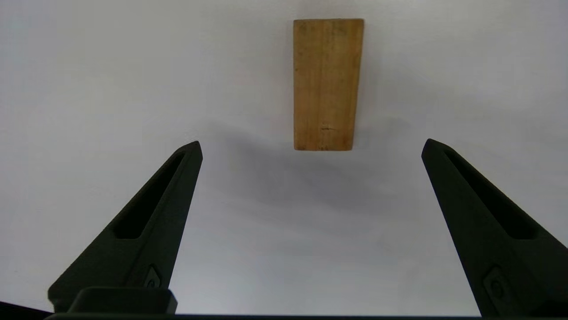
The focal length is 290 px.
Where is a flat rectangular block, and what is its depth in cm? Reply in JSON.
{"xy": [327, 84], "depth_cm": 12.6}
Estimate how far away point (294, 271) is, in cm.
24.3
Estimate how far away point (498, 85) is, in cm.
17.0
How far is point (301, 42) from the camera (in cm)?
12.0
